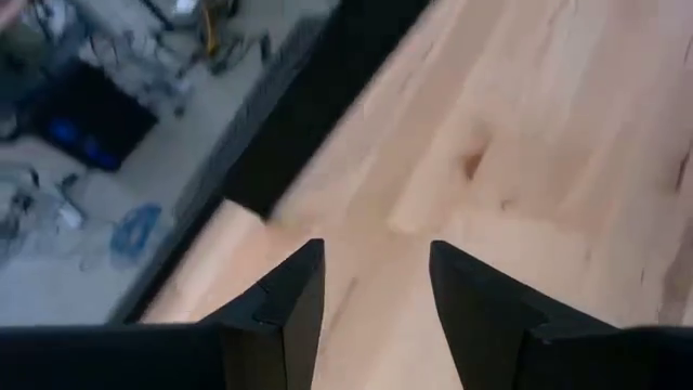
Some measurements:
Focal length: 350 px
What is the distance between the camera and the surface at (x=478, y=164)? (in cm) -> 27.8 centimeters
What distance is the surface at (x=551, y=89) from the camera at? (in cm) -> 28.4 centimeters
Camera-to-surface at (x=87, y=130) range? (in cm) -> 214.2 centimeters
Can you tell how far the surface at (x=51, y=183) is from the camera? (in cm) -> 240.1 centimeters
